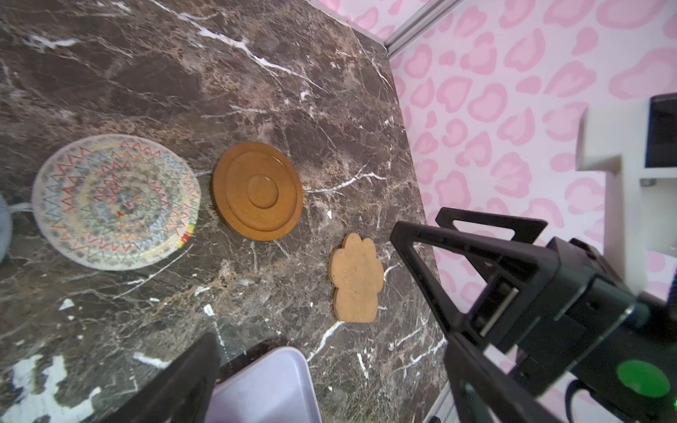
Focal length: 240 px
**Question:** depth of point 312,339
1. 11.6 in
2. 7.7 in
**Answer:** 1

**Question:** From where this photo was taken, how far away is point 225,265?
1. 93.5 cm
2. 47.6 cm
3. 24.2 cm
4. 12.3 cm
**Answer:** 3

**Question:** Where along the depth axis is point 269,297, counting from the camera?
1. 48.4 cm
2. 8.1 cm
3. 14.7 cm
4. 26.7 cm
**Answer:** 4

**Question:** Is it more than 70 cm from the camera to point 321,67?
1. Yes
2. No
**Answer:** 2

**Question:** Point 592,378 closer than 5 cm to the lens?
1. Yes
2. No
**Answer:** 2

